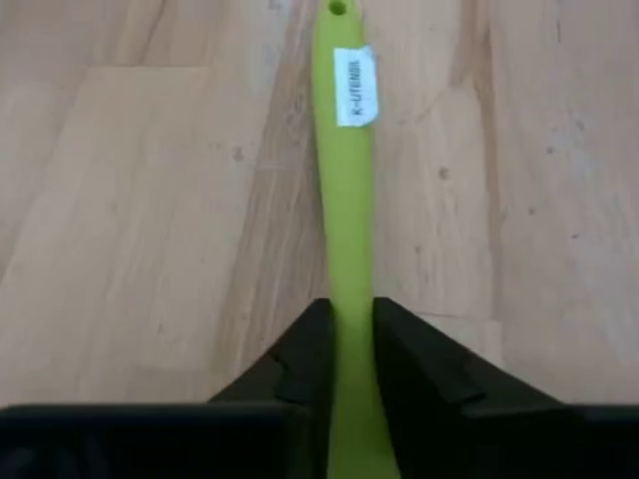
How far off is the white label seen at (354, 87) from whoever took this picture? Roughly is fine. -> approximately 5 in
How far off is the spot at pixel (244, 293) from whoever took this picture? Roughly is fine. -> approximately 4 in
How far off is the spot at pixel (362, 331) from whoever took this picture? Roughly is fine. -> approximately 4 in
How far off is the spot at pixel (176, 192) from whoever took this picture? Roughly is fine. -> approximately 5 in
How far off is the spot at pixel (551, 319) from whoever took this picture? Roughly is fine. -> approximately 4 in
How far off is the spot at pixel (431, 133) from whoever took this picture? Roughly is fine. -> approximately 5 in
